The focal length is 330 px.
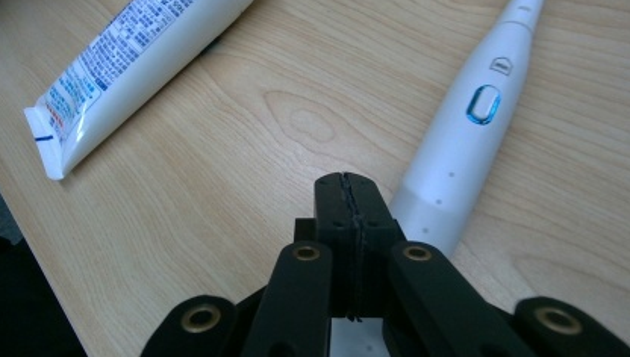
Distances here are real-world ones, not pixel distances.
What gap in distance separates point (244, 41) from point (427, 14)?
97mm

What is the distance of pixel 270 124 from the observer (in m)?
0.156

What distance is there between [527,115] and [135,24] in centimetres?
18.2

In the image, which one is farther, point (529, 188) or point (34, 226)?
point (34, 226)

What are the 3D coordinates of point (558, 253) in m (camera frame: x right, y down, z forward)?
(0.081, 0.025, 0.109)

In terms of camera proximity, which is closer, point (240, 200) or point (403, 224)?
point (403, 224)

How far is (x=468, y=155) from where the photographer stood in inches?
4.61

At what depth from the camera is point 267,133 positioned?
6.05 inches

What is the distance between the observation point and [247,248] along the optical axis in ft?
0.436

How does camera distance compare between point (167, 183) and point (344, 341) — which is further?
point (167, 183)

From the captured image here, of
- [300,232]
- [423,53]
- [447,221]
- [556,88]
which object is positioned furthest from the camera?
[423,53]

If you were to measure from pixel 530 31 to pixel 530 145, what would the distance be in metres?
0.052

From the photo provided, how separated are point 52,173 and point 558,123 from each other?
229mm

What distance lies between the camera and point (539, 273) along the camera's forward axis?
0.108 m

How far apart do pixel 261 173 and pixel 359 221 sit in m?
0.078

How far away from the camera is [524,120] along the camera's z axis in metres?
0.130

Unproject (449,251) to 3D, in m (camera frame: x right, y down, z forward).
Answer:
(0.046, 0.025, 0.113)

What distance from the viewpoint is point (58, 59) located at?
215mm

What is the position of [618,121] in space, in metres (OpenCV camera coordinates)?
(0.113, -0.021, 0.122)

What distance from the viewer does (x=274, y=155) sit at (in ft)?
0.487

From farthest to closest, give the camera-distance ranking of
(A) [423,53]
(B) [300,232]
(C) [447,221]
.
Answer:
(A) [423,53]
(C) [447,221]
(B) [300,232]

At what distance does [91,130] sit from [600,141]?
22.1 centimetres

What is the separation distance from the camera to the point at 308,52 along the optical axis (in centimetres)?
16.9
